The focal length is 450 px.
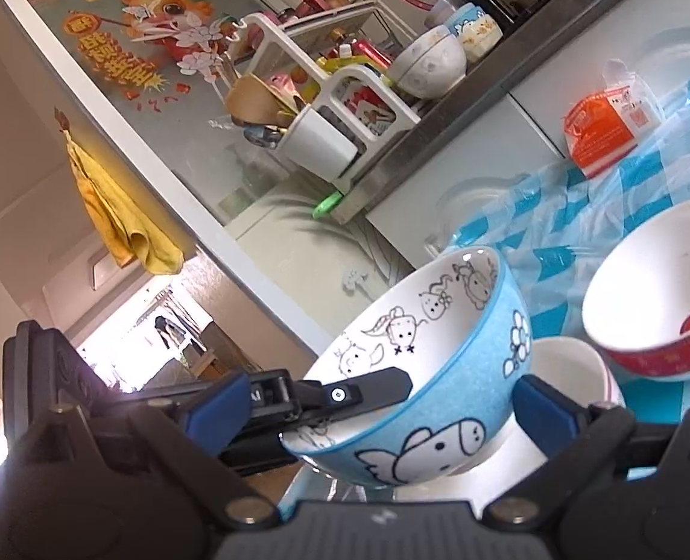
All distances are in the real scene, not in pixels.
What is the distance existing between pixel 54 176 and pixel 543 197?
2.74 m

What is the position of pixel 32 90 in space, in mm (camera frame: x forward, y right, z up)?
(823, -768, 446)

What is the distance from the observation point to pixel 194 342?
359.1 centimetres

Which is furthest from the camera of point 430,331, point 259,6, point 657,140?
point 259,6

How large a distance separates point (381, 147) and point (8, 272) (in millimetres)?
2729

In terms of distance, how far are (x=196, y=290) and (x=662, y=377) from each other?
0.87 m

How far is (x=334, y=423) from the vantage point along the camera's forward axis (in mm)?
181

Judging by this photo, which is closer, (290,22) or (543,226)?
(543,226)

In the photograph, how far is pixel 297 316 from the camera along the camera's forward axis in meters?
0.79

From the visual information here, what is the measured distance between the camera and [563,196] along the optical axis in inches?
20.52

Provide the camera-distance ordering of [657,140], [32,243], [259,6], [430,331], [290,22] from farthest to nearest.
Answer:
1. [32,243]
2. [259,6]
3. [290,22]
4. [657,140]
5. [430,331]

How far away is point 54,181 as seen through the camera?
2.33 meters

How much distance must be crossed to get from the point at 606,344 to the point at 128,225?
2.623ft

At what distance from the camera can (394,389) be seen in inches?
7.35

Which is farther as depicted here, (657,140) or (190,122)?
(190,122)

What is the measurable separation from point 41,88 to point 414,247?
91.4 centimetres

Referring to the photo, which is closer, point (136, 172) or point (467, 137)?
point (467, 137)

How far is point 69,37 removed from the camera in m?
0.76

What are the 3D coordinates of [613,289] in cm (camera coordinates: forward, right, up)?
(22.9, 15.5, -0.6)

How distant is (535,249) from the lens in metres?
0.44

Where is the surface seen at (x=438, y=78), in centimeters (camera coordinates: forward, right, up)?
(61.4, 13.5, 30.0)

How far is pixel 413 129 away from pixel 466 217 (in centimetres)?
18.1

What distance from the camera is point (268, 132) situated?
2.430ft
